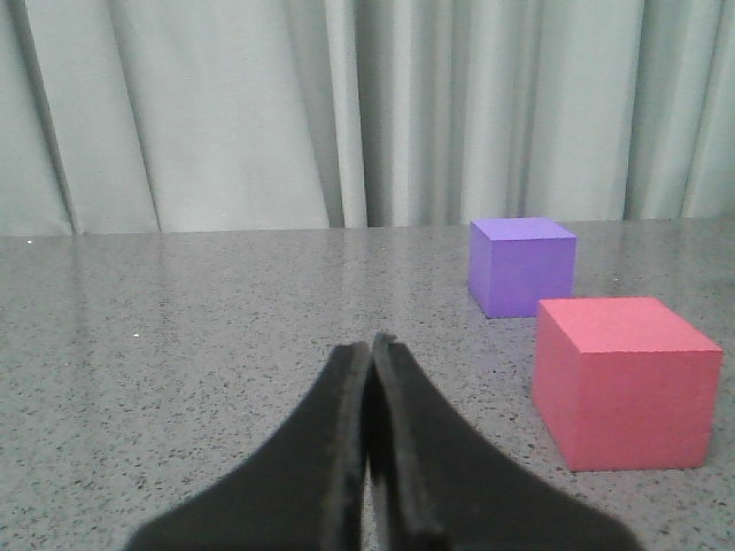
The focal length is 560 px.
how wide would u say the purple block is
Answer in a sentence.

That'd be about 8.2 cm.

What's the z-distance of the purple block from the camera? Answer in a sentence.

I'd say 39.9 cm.

